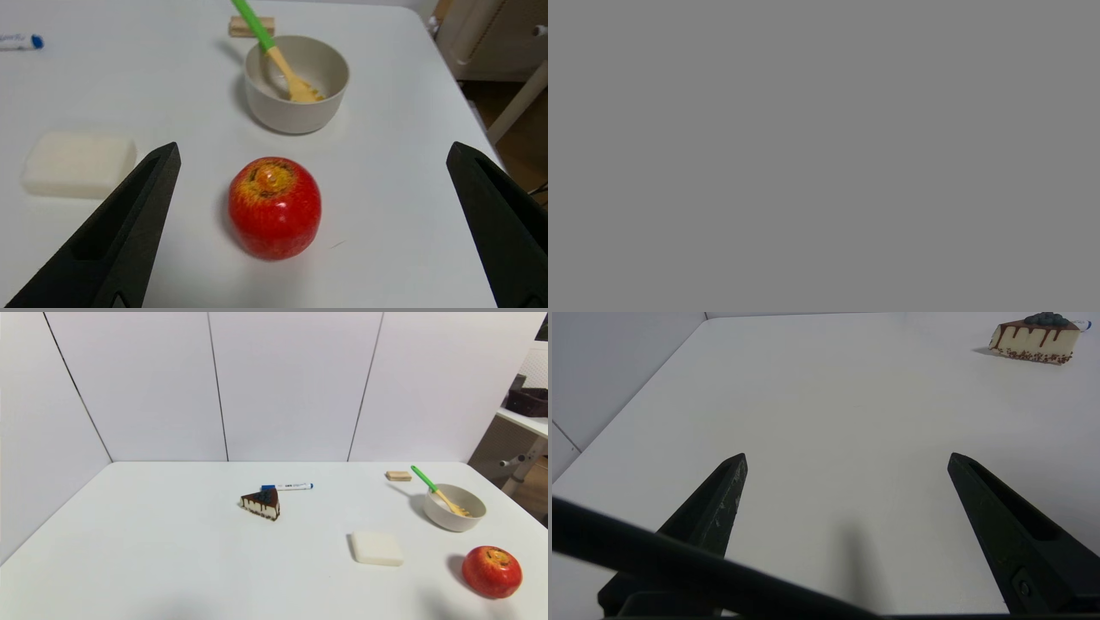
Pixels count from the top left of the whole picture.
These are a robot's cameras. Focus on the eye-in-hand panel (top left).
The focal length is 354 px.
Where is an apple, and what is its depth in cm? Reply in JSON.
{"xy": [274, 207], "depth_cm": 25.6}
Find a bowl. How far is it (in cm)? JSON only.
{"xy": [294, 117], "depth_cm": 36.1}
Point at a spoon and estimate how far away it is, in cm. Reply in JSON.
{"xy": [273, 52], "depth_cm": 39.2}
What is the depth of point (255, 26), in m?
0.390
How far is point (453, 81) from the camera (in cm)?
48.6
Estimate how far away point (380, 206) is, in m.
0.348
